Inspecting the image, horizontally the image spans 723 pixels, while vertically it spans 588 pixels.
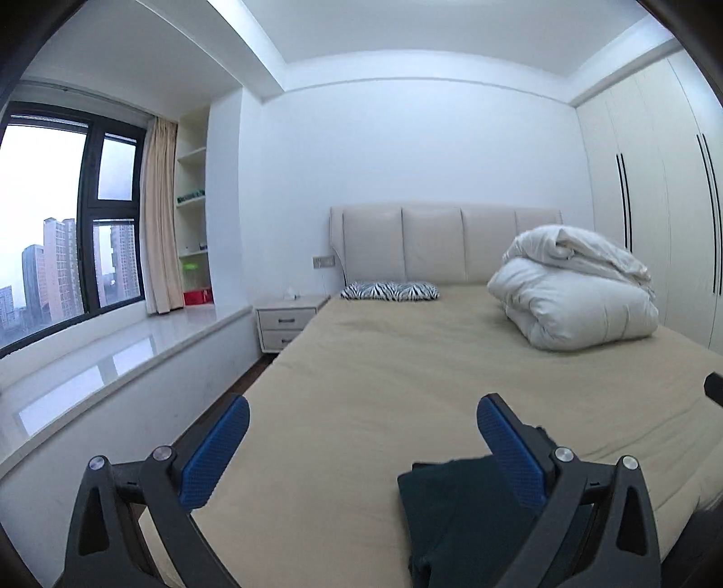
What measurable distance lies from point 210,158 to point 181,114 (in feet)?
2.284

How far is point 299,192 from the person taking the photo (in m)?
2.000

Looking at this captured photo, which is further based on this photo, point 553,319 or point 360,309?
point 360,309

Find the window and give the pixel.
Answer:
(68, 235)

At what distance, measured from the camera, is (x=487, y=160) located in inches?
70.10

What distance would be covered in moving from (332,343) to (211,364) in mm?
898

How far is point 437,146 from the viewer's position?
1.804m

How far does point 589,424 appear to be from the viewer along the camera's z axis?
36.3 centimetres

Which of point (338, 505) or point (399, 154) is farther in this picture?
point (399, 154)

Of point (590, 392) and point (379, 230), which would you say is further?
point (379, 230)

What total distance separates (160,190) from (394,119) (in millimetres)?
1976

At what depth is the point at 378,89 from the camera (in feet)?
5.622

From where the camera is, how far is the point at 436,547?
0.669ft

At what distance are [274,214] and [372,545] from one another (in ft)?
7.290

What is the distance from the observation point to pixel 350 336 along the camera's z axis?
964 millimetres

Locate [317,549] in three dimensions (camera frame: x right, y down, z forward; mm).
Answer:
(-50, 262, 222)

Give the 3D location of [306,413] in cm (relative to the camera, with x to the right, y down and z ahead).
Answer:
(-10.9, 19.3, 50.9)

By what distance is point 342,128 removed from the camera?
1.837 m
